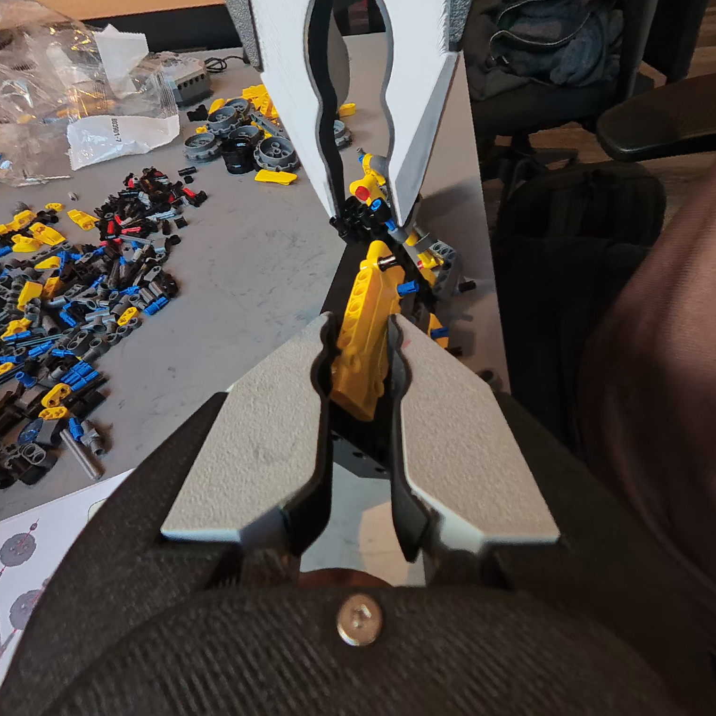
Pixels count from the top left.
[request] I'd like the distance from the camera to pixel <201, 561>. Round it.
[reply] Roughly 6 centimetres.
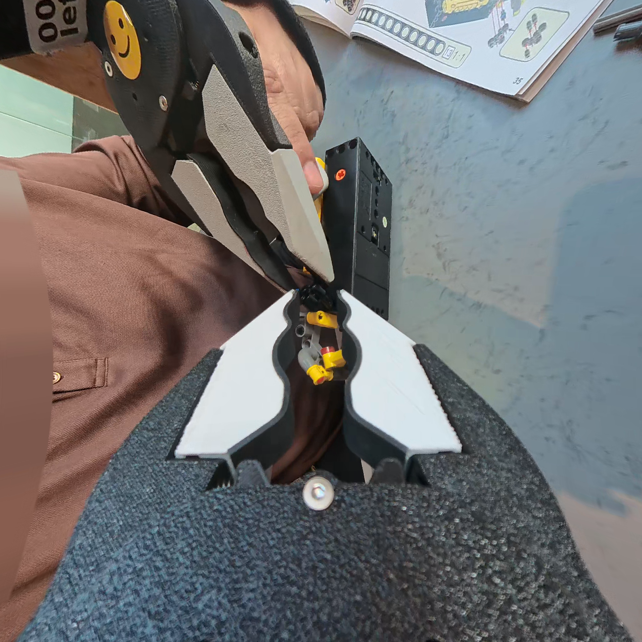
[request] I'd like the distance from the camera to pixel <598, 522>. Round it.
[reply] Roughly 12 centimetres.
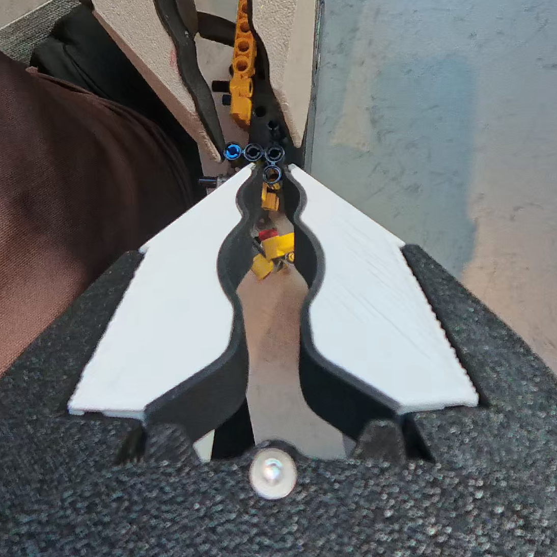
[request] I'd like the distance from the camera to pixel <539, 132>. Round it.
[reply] Roughly 18 centimetres.
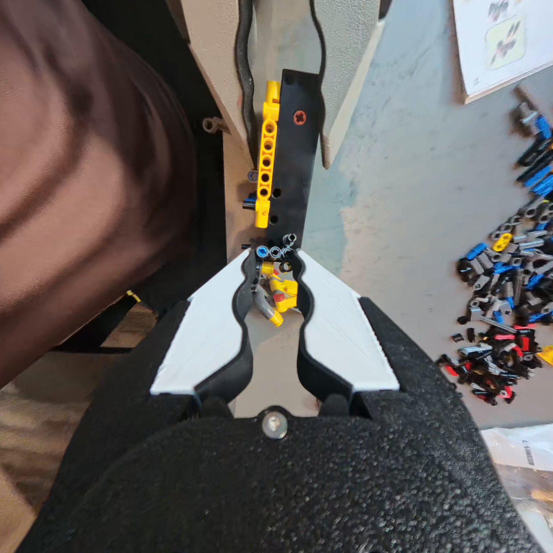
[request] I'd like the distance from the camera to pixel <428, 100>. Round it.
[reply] Roughly 16 centimetres.
